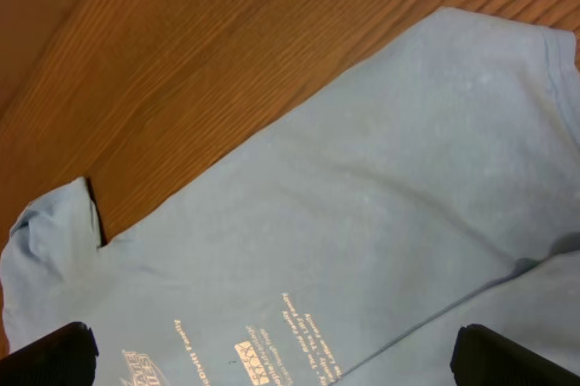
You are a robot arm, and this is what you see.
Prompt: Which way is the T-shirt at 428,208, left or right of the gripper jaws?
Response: Relative to the end effector, the T-shirt at 428,208 falls on the right.

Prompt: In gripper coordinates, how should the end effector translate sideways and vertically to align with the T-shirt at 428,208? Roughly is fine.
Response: In gripper coordinates, pointing the fingers straight at the T-shirt at 428,208 calls for a shift of 11 centimeters to the right and 5 centimeters down.

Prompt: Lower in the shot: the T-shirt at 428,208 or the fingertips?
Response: In the shot, the fingertips appear lower than the T-shirt at 428,208.

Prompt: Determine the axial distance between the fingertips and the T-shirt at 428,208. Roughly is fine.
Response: The forward offset of the T-shirt at 428,208 from the gripper's fingertips along the gripper's axis is 18 centimeters.

